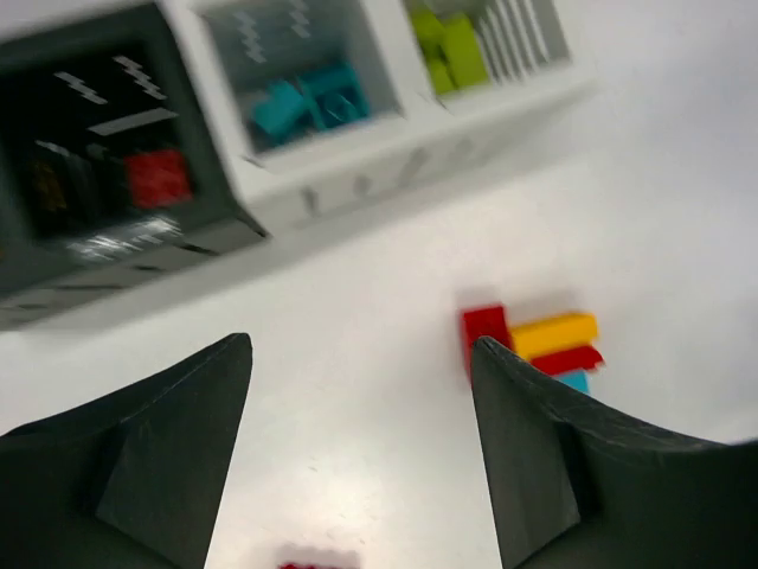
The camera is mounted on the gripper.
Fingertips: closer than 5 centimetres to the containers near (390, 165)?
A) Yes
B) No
B
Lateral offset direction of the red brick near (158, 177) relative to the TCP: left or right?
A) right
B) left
B
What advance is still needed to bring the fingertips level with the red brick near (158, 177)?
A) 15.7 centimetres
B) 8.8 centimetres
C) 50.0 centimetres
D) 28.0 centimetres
A
